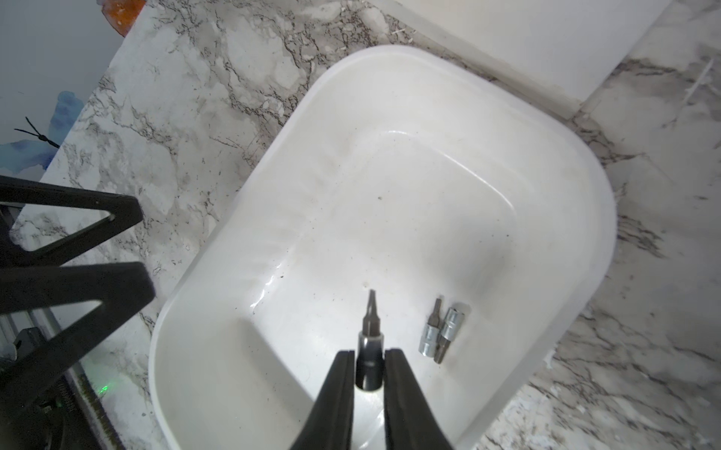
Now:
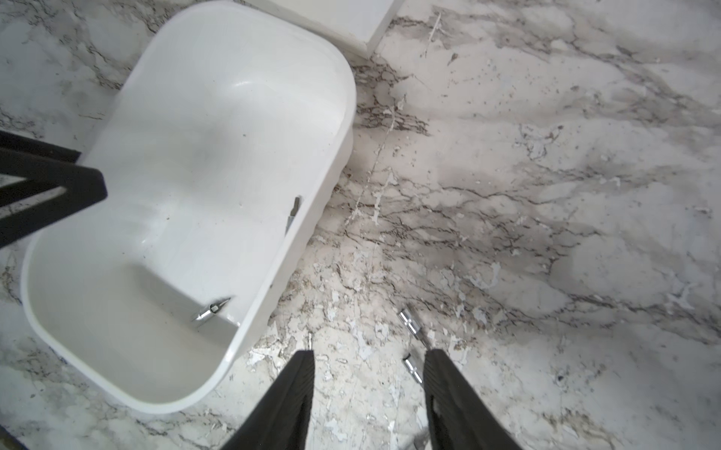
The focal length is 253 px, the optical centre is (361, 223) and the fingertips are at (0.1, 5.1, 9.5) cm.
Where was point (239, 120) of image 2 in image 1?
[374, 177]
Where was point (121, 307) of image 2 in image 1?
[230, 373]
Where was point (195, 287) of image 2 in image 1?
[302, 367]
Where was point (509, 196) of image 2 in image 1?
out of view
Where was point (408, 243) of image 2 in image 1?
[597, 413]
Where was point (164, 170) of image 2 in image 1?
[285, 224]
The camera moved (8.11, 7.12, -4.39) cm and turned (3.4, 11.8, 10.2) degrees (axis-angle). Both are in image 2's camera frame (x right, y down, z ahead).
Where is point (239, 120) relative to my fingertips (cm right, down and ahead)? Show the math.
Same point in image 1: (374, 177)
Lens distortion: small
With the camera's turn undone = (374, 177) rotated by (-3.4, -11.8, -10.2) degrees = (315, 195)
Parallax in x = 315 - 239 = 76 px
Pixels from centre = 315 - 361 = -46 px
Depth = (focal length * move right - pixels from centre * move ahead) / parallax = (253 * 8.11 - (-46) * (-4.39)) / 76 = (2051.83 - 201.94) / 76 = 1849.89 / 76 = 24.3 cm
Right of the camera ~ -11.9 cm
Down from the camera ~ -9.2 cm
From the fingertips = (right, down, depth) - fingertips = (-11.9, -9.2, 24.3) - (0.1, 5.1, 9.5) = (-12.0, -14.3, 14.8) cm
Between the fingers? no
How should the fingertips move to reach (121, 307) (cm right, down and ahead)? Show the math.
Same point in image 1: (230, 373)
Lens distortion: small
With the camera's turn undone = (230, 373) rotated by (-3.4, -11.8, -10.2) degrees = (185, 447)
Parallax in y = 447 - 307 = 140 px
Pixels from centre = 447 - 223 = 224 px
Depth = (focal length * move down - pixels from centre * move ahead) / parallax = (253 * 7.12 - 224 * (-4.39)) / 140 = (1801.36 - (-983.36)) / 140 = 2784.72 / 140 = 19.9 cm
Right of the camera ~ -19.1 cm
Down from the camera ~ 6.2 cm
From the fingertips = (right, down, depth) - fingertips = (-19.1, 6.2, 19.9) - (0.1, 5.1, 9.5) = (-19.2, 1.1, 10.4) cm
Between the fingers? no
